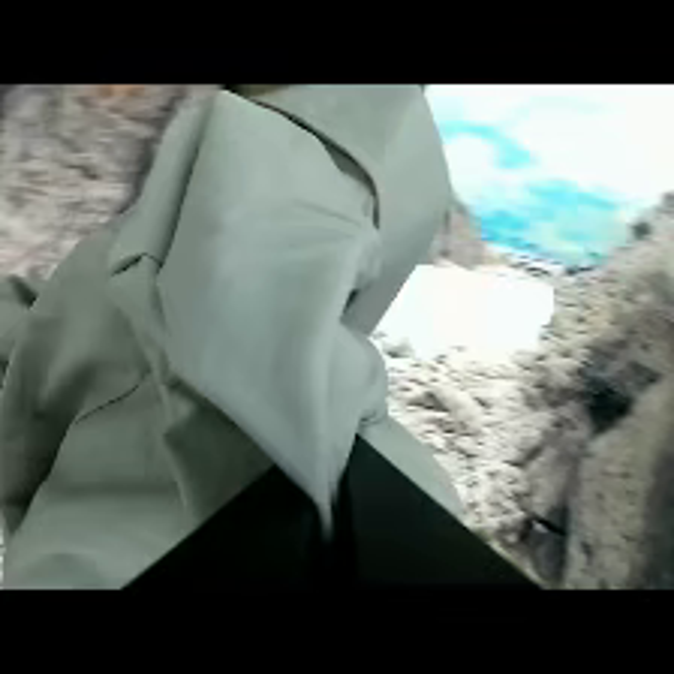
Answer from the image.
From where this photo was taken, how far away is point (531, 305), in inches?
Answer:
21 in from the camera.
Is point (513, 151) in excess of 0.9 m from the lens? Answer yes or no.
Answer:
No.
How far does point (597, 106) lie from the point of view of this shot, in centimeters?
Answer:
59 cm from the camera.
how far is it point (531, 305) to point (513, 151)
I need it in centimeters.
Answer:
They're about 13 cm apart.
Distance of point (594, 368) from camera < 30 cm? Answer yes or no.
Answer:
No.
